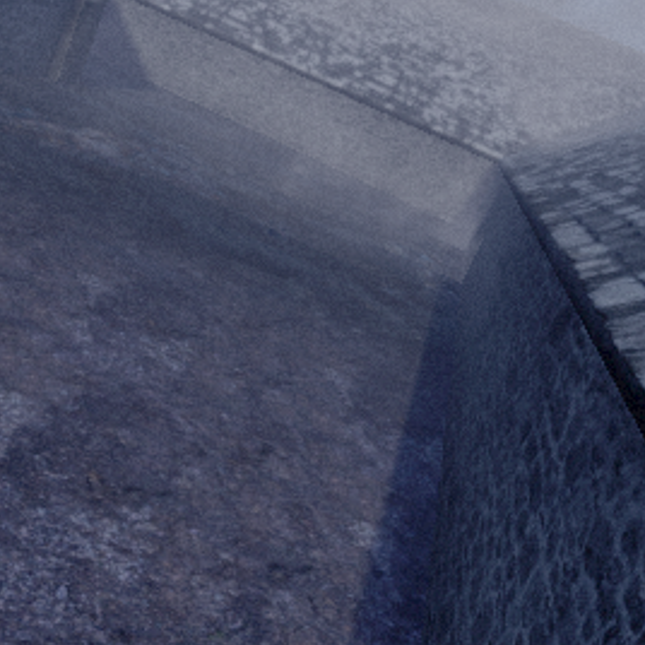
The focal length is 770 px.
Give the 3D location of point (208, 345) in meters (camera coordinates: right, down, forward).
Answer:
(-1.41, 0.23, 9.27)

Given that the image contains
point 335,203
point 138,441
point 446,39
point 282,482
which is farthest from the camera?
point 446,39

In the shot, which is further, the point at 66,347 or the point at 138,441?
the point at 66,347

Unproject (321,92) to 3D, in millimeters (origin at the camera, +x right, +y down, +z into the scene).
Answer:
(-135, -9077, 29409)

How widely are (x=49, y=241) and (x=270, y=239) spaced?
19.5 ft

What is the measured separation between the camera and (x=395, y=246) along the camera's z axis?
20347 mm

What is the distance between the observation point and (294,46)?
29753 mm

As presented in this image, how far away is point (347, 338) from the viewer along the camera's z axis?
38.8ft

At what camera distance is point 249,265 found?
12993 millimetres

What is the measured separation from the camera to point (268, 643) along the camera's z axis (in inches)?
210

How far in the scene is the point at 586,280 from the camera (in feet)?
18.8

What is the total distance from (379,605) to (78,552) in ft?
7.90

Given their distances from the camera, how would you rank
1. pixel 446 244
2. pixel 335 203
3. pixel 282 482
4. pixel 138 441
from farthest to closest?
pixel 446 244 > pixel 335 203 > pixel 282 482 > pixel 138 441

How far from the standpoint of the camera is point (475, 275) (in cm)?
1682

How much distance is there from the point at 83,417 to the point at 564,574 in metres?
4.27

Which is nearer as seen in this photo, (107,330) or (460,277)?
(107,330)

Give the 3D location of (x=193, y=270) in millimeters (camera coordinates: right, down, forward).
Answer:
(-1988, -832, 11513)

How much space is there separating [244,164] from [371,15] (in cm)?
1345

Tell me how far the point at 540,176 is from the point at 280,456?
10117 mm

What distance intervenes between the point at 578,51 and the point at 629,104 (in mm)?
3311

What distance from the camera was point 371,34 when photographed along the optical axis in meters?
30.9

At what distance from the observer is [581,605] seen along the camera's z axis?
3.61 m

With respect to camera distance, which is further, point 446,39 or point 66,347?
point 446,39
